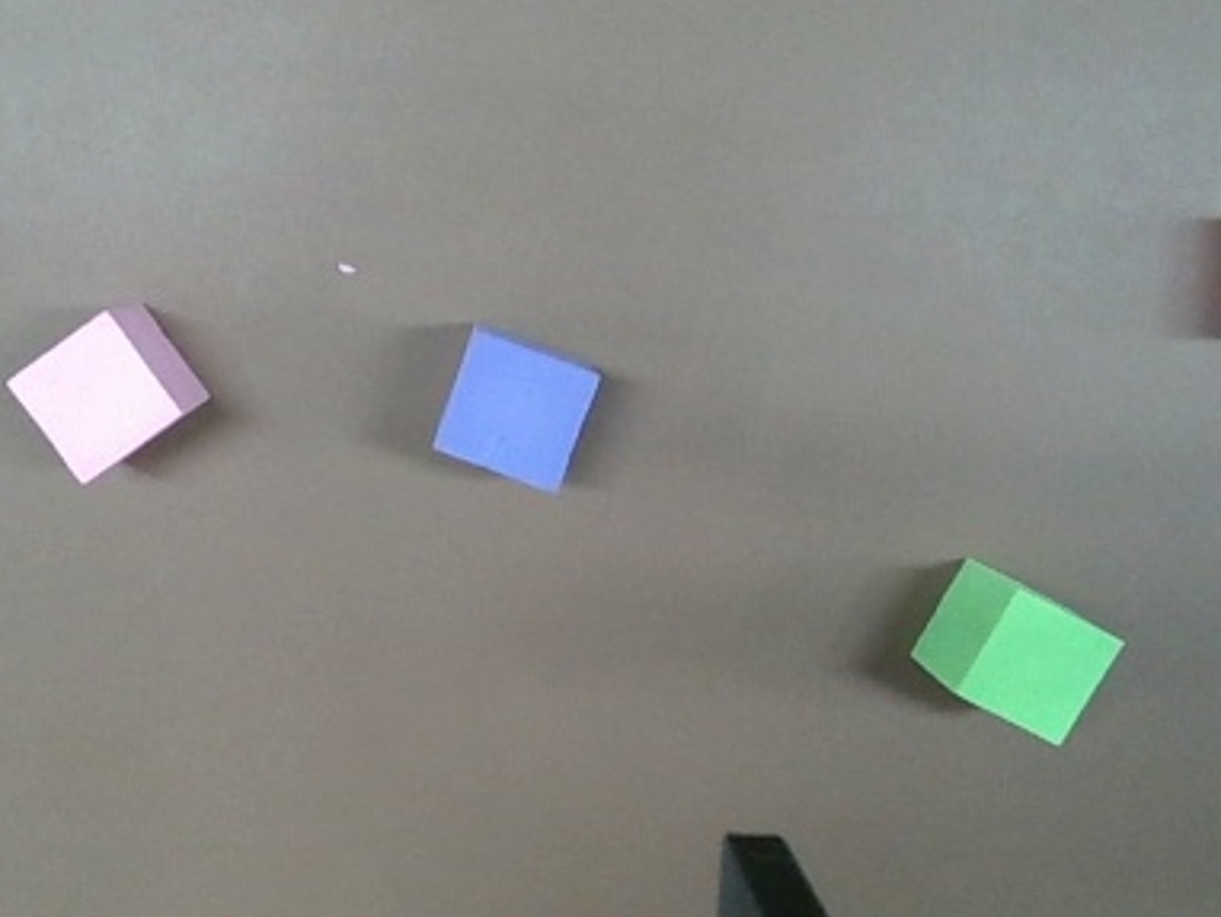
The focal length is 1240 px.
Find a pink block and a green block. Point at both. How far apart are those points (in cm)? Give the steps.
Pink block: at (110, 385), depth ≈ 56.8 cm
Green block: at (1005, 647), depth ≈ 59.3 cm
Offset in the image plane ≈ 44.1 cm
Depth offset = 59.3 − 56.8 = 2.5 cm
Distance = √(offset in the image plane² + depth offset²) = √(44.1² + 2.5²) = 44.2 cm
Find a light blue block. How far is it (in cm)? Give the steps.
Pixel: (522, 400)
Edge pixels: (455, 387), (578, 432)
Span in the image = √((578 − 455)² + (432 − 387)²) = 131 px
True span ≈ 6.0 cm
Distance from the camera = focal length × true span ÷ span in the image = 1240 × 6.0 ÷ 131 = 56.8 cm
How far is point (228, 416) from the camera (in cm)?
63.9
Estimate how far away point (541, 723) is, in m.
0.663
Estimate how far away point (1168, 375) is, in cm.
63.5
